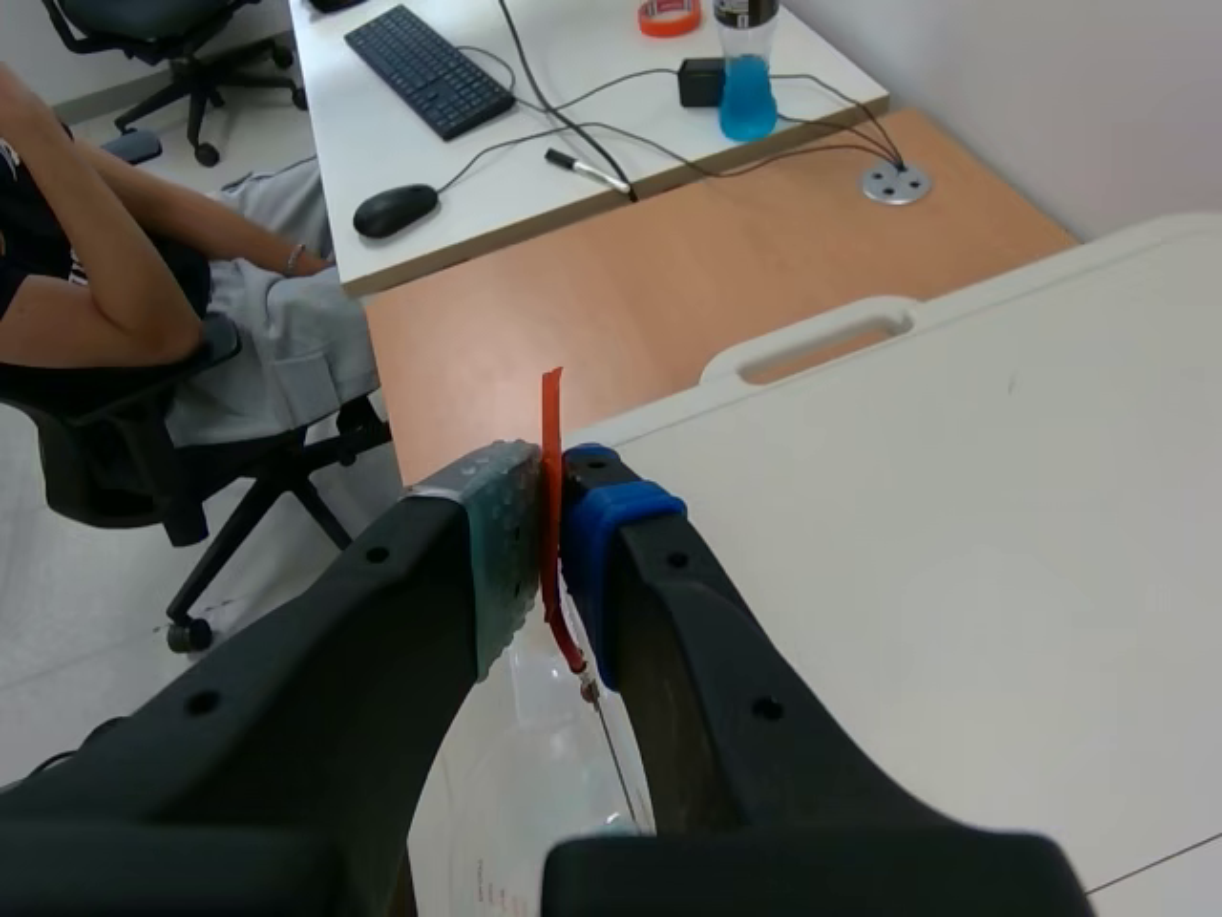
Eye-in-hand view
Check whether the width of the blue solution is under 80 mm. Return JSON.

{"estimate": true}

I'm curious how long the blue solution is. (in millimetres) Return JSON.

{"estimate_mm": 89}

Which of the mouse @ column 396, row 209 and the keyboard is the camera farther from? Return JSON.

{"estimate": "keyboard"}

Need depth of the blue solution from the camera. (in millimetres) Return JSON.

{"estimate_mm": 858}

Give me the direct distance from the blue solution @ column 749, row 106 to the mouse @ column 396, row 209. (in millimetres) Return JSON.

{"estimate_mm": 426}

